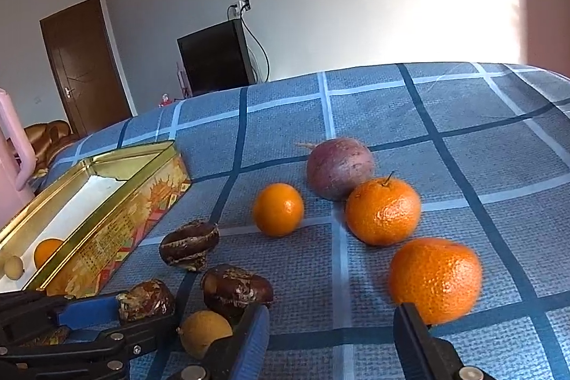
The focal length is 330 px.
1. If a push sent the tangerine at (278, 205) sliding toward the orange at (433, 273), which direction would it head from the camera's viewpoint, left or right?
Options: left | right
right
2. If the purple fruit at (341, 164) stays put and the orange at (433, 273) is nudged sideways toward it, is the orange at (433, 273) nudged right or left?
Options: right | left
left
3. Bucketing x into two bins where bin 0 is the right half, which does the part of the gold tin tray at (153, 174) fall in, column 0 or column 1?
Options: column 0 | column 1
column 1
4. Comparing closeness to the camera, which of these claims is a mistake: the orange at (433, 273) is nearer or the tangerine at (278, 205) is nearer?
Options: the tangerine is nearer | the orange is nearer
the tangerine is nearer
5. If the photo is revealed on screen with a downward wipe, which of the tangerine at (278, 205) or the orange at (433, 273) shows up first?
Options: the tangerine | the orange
the tangerine
